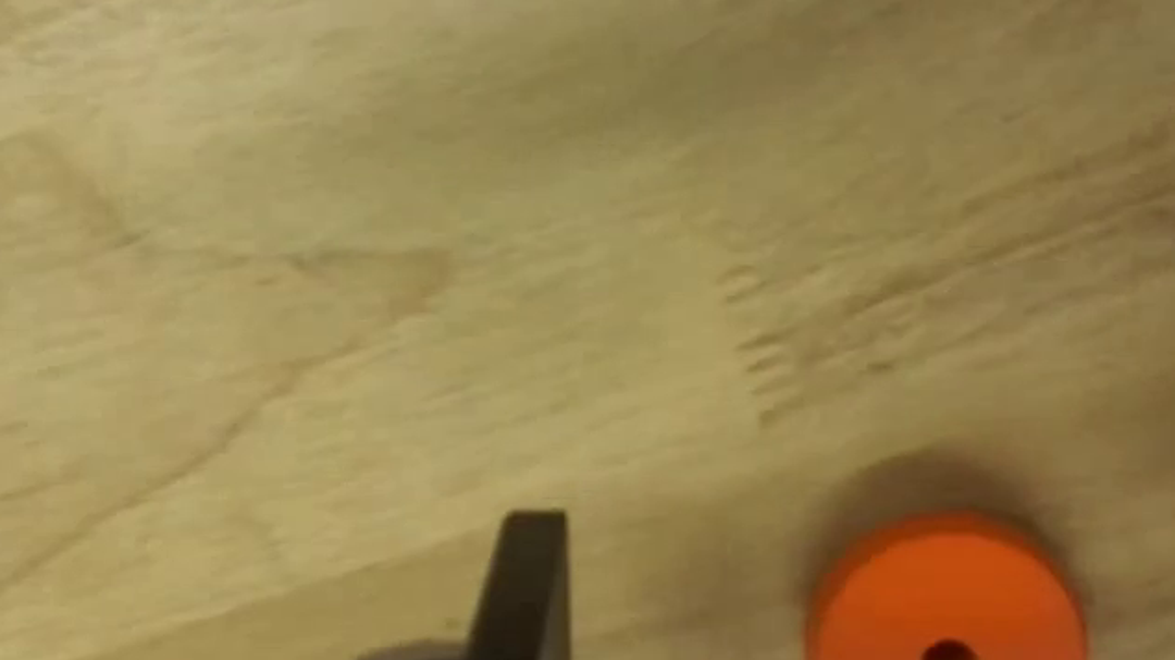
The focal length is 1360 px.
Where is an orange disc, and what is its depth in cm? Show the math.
Location: (942, 623)
Edges: (807, 647), (1085, 647)
Apparent span = 1085 - 807 = 278 px
Physical span ~ 3.6 cm
Distance from the camera = focal length * physical span / apparent span = 1360 * 3.6 / 278 = 17.6 cm
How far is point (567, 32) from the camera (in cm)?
17.3
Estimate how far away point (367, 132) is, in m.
0.177
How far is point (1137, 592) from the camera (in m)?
0.185
